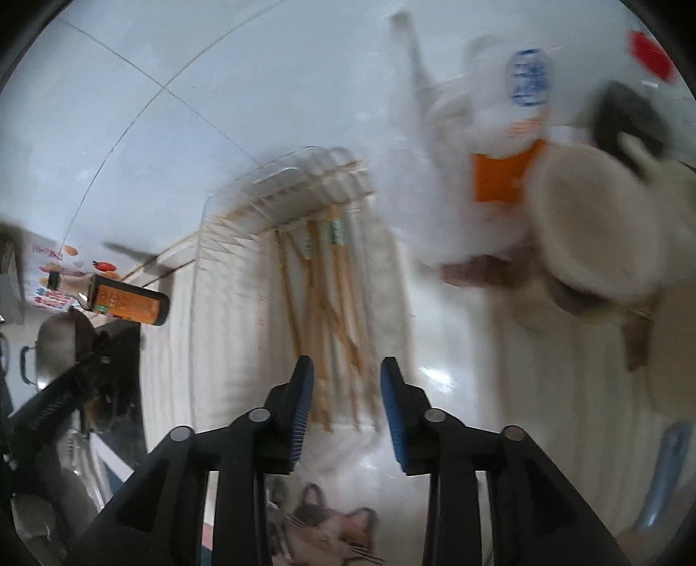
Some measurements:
Could you estimate how far the spot at pixel (488, 340) is from the camera? Reply in plain English.
The depth of the spot at pixel (488, 340) is 8.4 inches.
depth from camera for the spot at pixel (256, 209)
Reply in plain English.
The scene depth at the spot at pixel (256, 209) is 11.8 inches.
Give the depth of the spot at pixel (293, 121) relative to the camera. Reply in plain English.
The range from the camera to the spot at pixel (293, 121) is 7.5 inches.
Find which of the spot at pixel (262, 358) and the spot at pixel (376, 355) lies farther from the camera. Reply in plain English.
Given the spot at pixel (262, 358) and the spot at pixel (376, 355), the farther one from the lens is the spot at pixel (262, 358).
From the spot at pixel (376, 355), how far is the spot at pixel (293, 121)? Reply in plain English.
The segment joining the spot at pixel (376, 355) and the spot at pixel (293, 121) has a length of 8.9 inches.
What's the distance from my viewpoint to the spot at pixel (523, 169)? Reply in plain English.
Relative to the camera, the spot at pixel (523, 169) sits at a depth of 5.4 inches.
From the camera, how far is the spot at pixel (322, 388)? Reply in plain English.
The z-distance from the camera to the spot at pixel (322, 388) is 10.3 inches.
